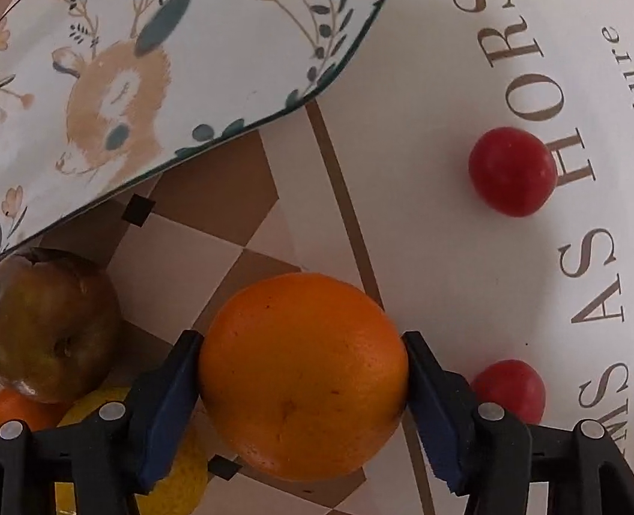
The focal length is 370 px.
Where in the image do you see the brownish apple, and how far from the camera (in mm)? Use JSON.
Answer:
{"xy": [44, 326], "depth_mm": 98}

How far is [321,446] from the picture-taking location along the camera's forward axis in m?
0.086

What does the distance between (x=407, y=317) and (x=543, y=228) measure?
0.063m

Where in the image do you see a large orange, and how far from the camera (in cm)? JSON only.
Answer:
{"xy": [302, 374], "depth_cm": 8.6}

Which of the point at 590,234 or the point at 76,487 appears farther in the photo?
the point at 590,234

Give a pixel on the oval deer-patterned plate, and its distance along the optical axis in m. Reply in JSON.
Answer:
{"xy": [159, 69], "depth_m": 0.133}

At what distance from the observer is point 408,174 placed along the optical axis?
0.422ft

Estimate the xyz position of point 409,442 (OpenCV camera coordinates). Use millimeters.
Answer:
(37, 74, 132)

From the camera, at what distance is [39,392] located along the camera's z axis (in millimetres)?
101

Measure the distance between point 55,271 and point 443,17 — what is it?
17.8 cm

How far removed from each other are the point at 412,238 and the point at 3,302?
0.146 m

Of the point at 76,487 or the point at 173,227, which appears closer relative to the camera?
the point at 76,487

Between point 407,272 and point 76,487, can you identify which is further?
point 407,272

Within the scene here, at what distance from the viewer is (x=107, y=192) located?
116 millimetres

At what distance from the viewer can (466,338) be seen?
127mm

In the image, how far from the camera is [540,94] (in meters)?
0.119

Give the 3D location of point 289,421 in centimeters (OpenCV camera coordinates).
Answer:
(-0.6, 4.0, 8.5)

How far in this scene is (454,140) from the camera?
0.411 ft

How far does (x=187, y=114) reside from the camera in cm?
12.7

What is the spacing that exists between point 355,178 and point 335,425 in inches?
3.32
